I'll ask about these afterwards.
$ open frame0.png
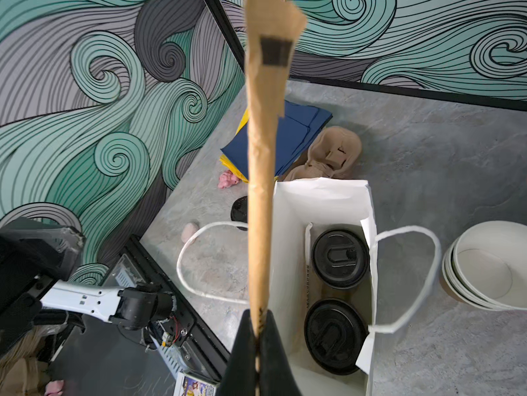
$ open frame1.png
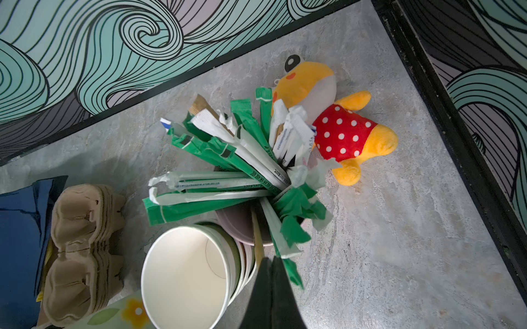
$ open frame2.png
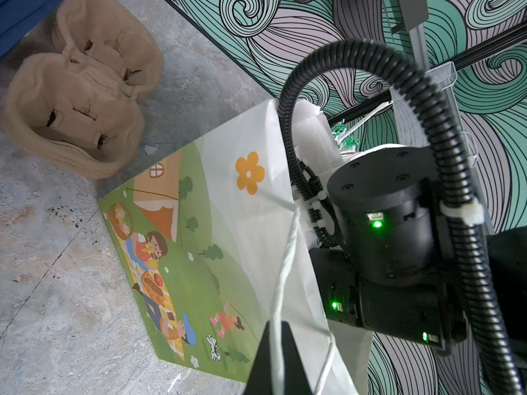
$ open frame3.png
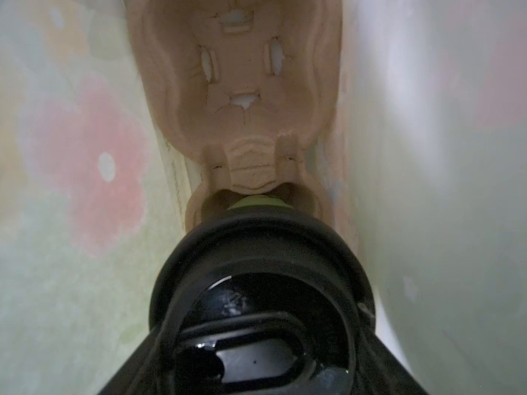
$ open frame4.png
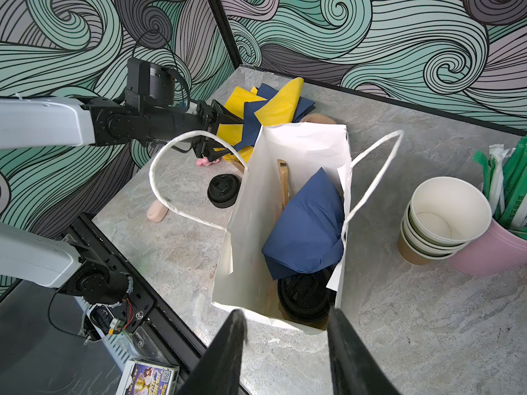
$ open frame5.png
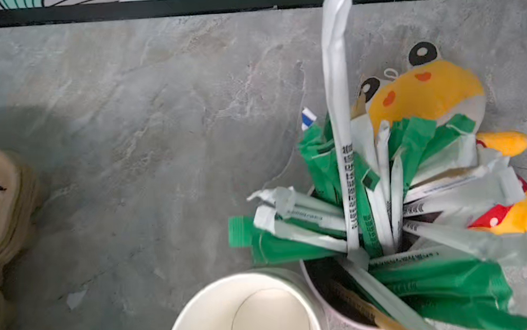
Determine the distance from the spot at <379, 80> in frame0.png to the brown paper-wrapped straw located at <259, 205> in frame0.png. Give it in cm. Looks like 71.0 cm.
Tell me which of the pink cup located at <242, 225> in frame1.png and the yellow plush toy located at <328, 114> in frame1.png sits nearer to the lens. The pink cup, by the look of it.
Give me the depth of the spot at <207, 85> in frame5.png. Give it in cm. Approximately 44.5 cm.
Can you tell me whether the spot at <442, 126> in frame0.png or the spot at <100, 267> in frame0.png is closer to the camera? I'd say the spot at <442, 126> in frame0.png.
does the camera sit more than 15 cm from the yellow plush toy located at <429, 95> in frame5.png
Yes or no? Yes.
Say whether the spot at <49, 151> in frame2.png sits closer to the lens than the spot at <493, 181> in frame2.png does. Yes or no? Yes.
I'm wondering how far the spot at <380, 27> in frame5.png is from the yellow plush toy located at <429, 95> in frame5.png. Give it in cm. Roughly 15.3 cm in a straight line.
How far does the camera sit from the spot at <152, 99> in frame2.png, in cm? I'd estimate 38.6 cm.
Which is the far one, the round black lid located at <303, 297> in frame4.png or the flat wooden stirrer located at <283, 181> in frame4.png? The flat wooden stirrer, I'd say.
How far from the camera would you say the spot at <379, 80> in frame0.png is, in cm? The depth is 62.0 cm.
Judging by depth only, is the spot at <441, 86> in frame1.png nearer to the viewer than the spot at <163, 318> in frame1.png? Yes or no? No.
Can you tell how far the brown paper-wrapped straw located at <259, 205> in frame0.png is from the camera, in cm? About 6.3 cm.
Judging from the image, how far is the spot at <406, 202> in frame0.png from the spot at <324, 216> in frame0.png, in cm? Roughly 22.3 cm in a straight line.
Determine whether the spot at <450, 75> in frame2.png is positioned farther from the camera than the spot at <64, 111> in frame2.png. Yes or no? Yes.
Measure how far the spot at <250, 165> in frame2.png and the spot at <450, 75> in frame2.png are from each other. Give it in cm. The distance is about 73.5 cm.
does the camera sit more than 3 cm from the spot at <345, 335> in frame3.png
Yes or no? Yes.
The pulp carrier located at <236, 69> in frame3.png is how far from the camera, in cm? Maybe 15.1 cm.
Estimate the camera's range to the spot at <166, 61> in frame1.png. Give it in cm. That's 41.6 cm.
